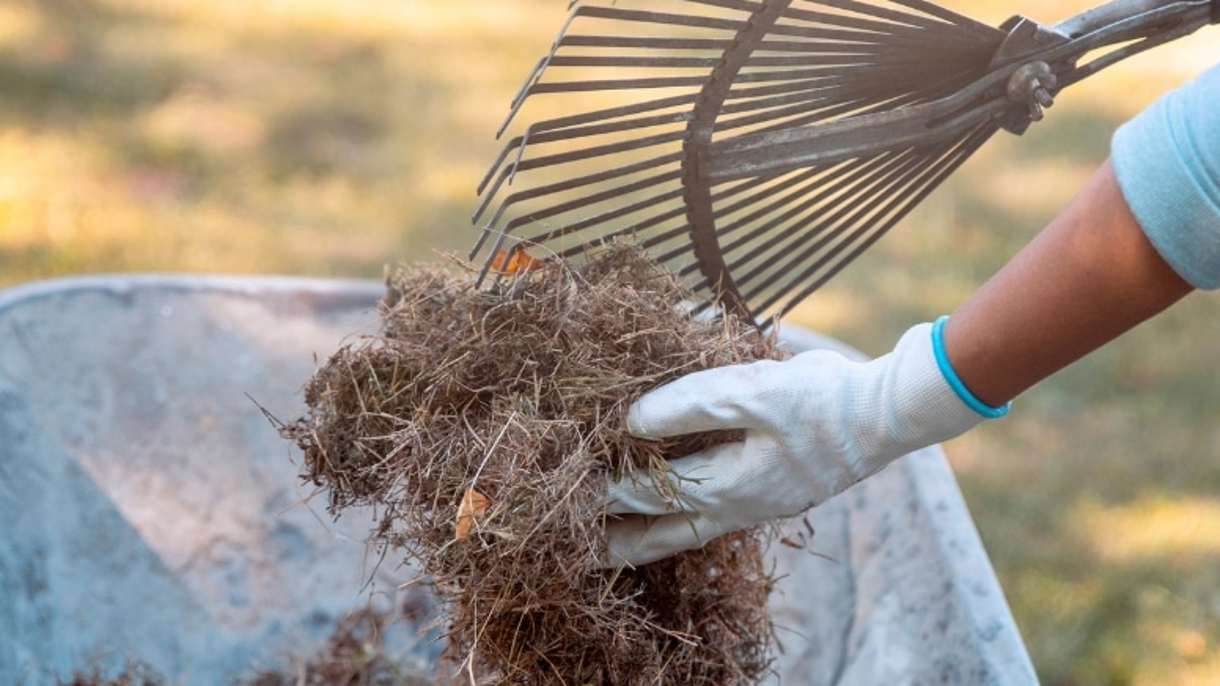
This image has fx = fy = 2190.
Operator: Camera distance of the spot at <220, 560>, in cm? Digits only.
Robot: 164.5
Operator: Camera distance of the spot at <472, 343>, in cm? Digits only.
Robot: 124.7
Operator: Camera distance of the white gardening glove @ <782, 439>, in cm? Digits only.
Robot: 118.1
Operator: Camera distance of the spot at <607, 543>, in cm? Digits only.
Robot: 122.7
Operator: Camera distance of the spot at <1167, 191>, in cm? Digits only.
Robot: 105.0
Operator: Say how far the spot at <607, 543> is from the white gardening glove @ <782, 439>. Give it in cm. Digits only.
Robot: 12.1
